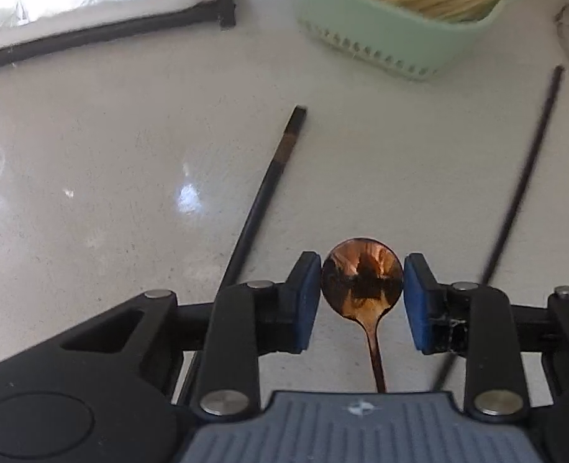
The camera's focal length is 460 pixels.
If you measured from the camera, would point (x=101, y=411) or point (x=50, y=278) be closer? point (x=101, y=411)
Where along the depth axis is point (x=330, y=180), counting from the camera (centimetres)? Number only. 23.3
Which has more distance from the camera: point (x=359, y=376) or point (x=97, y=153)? point (x=97, y=153)
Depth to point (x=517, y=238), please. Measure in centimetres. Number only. 21.5
